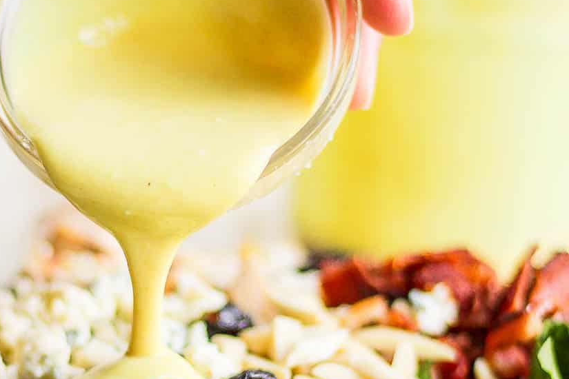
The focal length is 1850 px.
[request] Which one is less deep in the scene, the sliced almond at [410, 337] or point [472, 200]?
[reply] I'd say the sliced almond at [410, 337].
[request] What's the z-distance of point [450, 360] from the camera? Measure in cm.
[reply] I'd estimate 42.1 centimetres.
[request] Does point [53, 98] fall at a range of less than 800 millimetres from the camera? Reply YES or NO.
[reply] YES.
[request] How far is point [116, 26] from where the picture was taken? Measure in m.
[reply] Its depth is about 0.400 metres.
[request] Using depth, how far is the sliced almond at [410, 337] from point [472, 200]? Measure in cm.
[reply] 15.2 centimetres or so.
